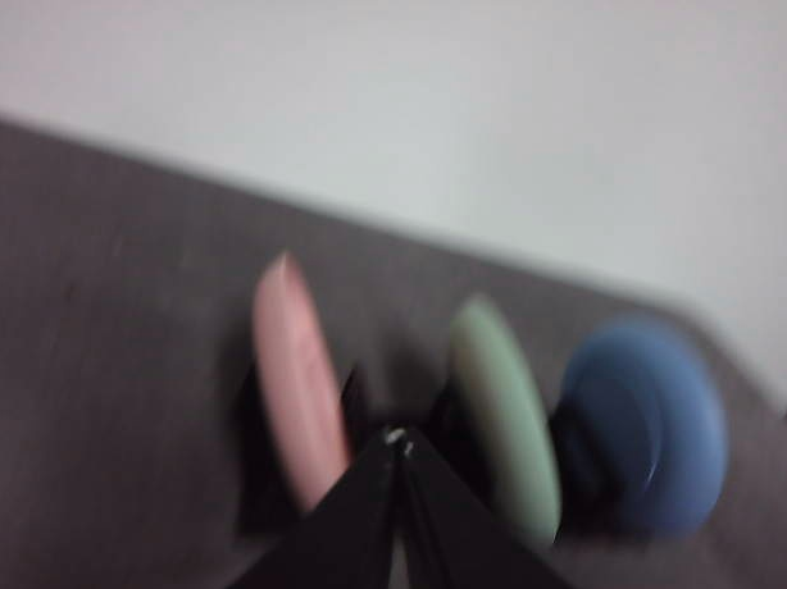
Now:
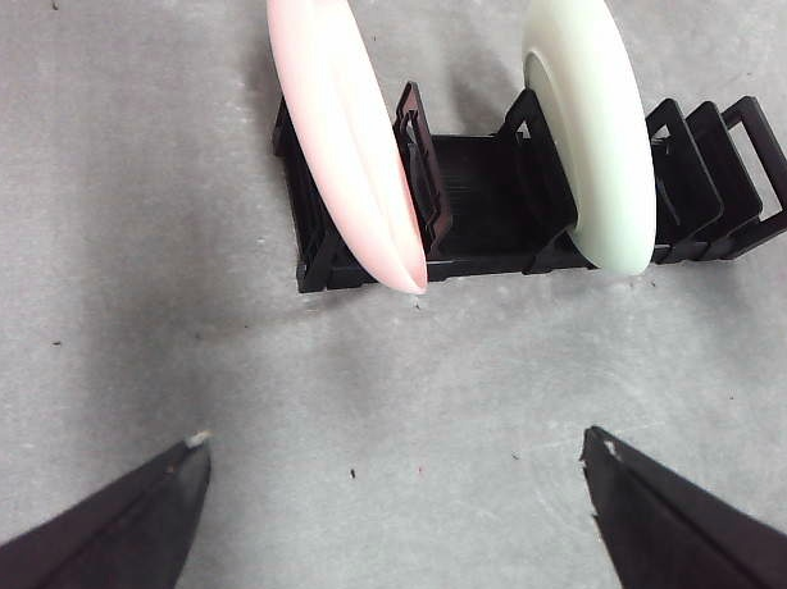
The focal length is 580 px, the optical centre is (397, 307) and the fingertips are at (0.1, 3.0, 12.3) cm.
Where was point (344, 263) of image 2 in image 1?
[282, 510]
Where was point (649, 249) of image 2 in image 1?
[554, 513]
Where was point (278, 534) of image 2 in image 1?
out of view
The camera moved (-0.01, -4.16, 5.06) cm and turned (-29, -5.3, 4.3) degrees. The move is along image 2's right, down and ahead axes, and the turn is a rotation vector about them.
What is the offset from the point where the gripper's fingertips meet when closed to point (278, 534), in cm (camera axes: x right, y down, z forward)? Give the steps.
Match in image 1: out of view, so can't triangulate
Depth ≈ 32.0 cm
Right of the camera = (x − centre x) × depth ÷ focal length = (278 − 397) × 32.0 ÷ 580 = -6.6 cm
Down from the camera = (y − centre y) × depth ÷ focal length = (534 − 307) × 32.0 ÷ 580 = 12.5 cm
Offset = (right, down, depth) − fingertips = (-6.6, 12.5, 32.0) − (0.1, 3.0, 12.3) = (-6.7, 9.5, 19.7) cm
Would the fingertips close on that exact spot? no
